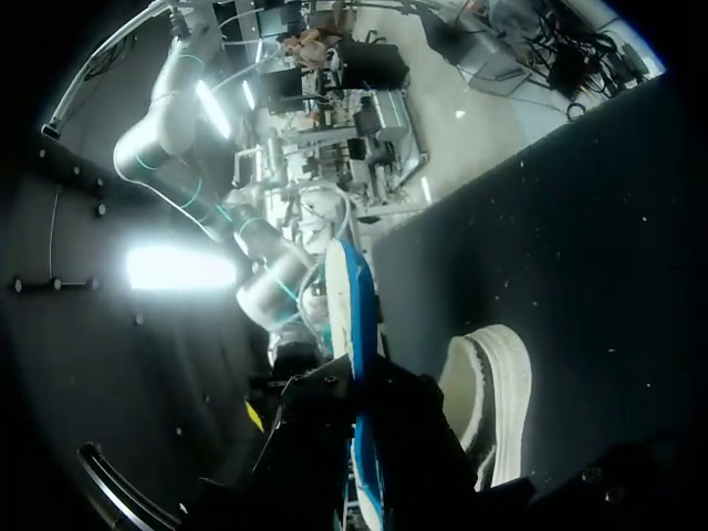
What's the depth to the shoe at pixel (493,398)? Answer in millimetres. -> Roughly 146 millimetres.
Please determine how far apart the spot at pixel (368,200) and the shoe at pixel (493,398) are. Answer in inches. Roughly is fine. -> About 133 inches.
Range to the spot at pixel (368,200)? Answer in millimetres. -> The camera is 3323 millimetres from the spot at pixel (368,200).
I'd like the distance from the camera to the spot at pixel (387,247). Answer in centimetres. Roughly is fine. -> Somewhere near 53 centimetres.
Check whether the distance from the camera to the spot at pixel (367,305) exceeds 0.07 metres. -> Yes
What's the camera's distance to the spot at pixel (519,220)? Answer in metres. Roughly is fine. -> Looks like 0.15 metres.
